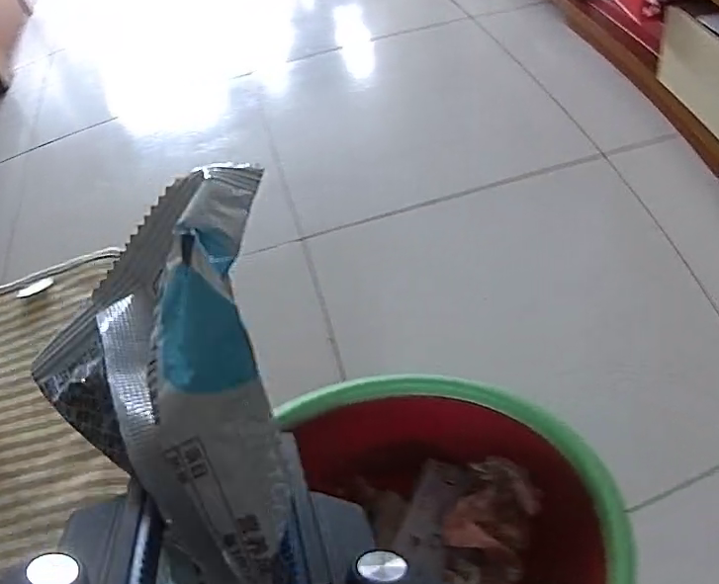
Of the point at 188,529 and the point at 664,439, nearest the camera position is the point at 188,529.
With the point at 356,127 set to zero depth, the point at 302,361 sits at -32.1 cm.
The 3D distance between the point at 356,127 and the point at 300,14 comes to 59.3 cm.
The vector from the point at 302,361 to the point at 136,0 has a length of 165.0 cm.
